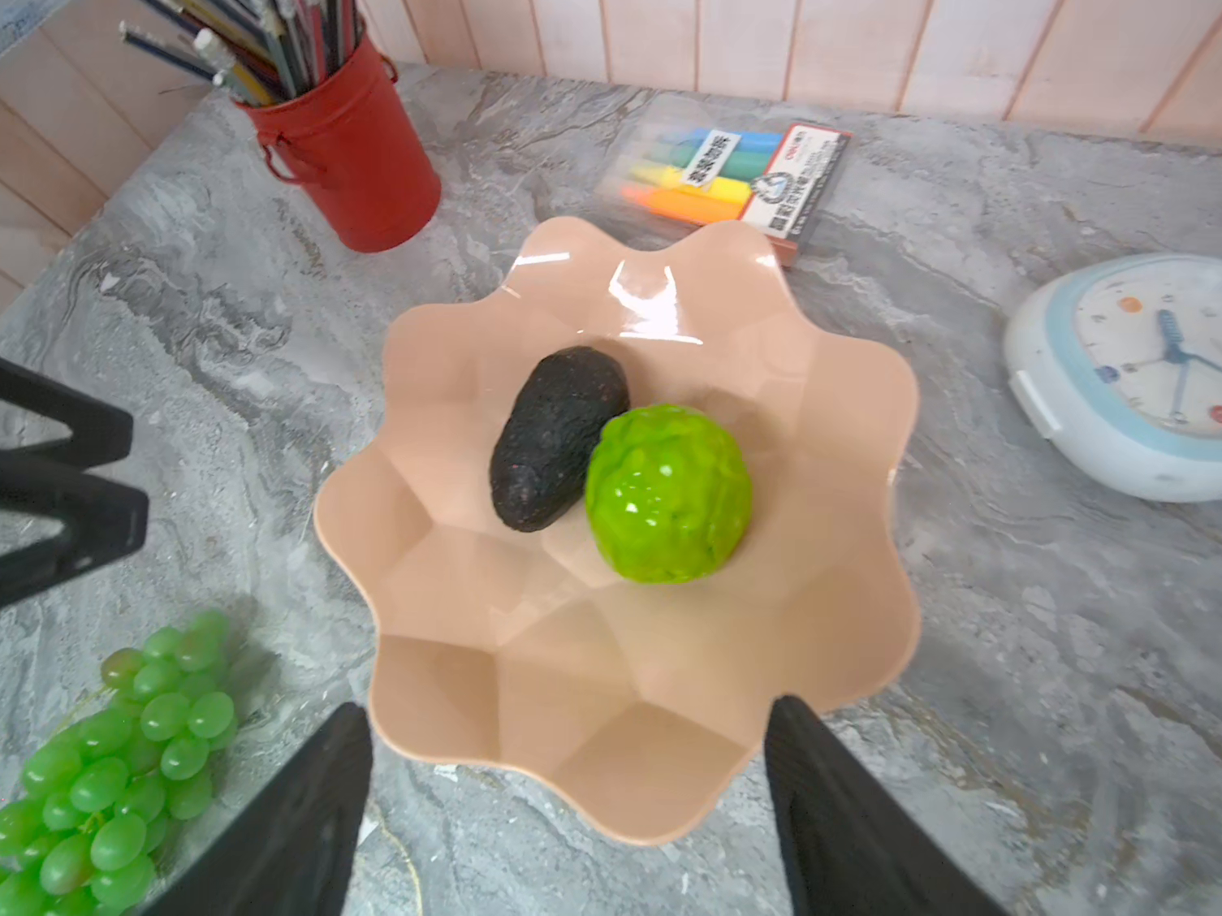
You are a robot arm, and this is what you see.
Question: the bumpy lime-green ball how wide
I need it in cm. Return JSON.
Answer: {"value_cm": 6.6}

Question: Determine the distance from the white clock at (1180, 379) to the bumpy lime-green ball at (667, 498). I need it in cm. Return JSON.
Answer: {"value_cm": 21.5}

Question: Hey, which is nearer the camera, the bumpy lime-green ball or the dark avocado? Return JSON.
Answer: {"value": "bumpy lime-green ball"}

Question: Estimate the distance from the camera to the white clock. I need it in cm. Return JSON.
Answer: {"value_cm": 21.9}

